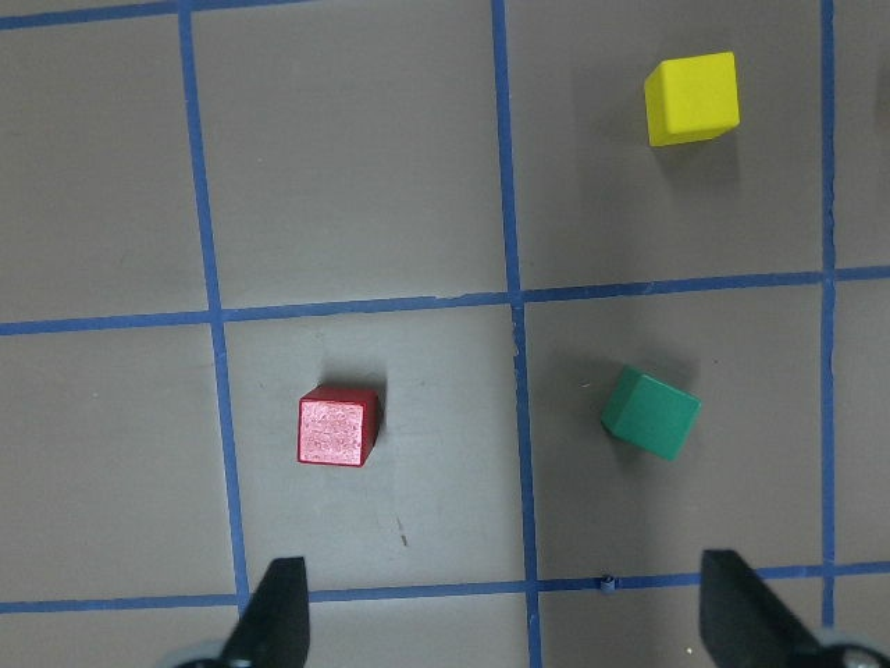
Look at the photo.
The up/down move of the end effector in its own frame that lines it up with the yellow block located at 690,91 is 19 cm up.
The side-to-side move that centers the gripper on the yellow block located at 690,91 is 15 cm to the right.
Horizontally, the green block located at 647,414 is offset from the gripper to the right.
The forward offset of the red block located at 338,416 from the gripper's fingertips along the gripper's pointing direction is 31 cm.
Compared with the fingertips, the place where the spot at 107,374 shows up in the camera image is higher.
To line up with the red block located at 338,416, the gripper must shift left.
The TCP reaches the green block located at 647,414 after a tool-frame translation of 13 cm to the right, 3 cm down and 31 cm forward.
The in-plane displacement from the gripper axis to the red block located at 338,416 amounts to 10 cm to the left and 4 cm down.
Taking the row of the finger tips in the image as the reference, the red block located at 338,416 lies above it.
